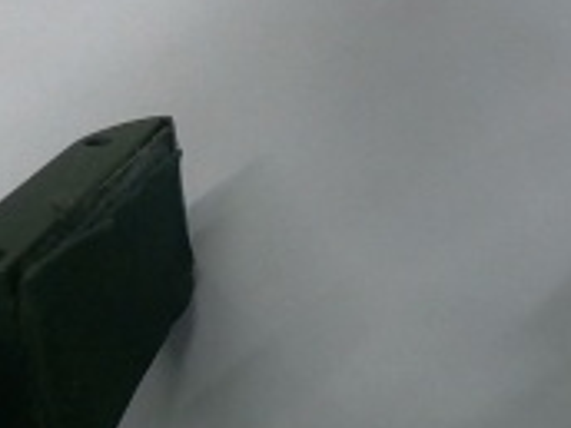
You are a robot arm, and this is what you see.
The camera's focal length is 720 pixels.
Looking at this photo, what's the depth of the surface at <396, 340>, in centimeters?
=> 10.1
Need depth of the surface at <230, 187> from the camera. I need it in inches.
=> 4.5
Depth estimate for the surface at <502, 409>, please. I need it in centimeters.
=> 9.5
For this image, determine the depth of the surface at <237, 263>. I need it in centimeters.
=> 10.9
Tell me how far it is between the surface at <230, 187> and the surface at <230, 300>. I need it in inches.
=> 0.7
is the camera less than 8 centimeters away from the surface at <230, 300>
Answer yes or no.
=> No
